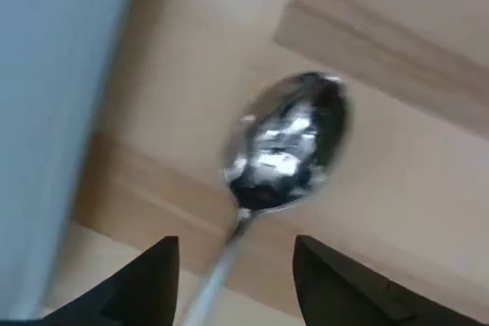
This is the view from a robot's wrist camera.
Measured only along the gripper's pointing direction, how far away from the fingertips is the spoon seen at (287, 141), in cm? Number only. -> 2.6
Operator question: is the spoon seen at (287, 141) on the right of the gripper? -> yes
